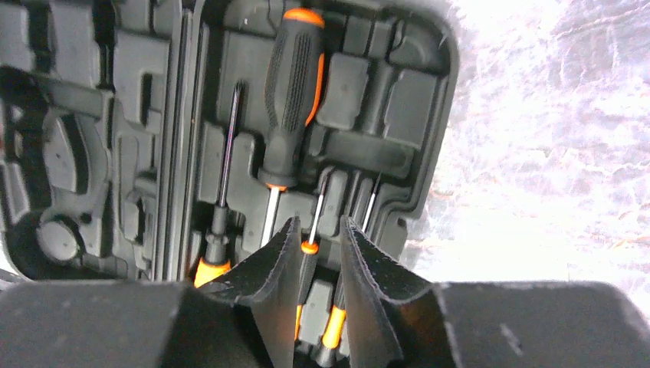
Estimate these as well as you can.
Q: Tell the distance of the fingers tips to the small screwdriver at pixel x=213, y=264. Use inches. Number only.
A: 5
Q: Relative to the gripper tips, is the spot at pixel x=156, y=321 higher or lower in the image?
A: lower
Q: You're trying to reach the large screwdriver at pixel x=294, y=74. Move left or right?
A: left
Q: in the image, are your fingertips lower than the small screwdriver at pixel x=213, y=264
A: no
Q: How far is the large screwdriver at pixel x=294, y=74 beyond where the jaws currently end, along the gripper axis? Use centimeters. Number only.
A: 8
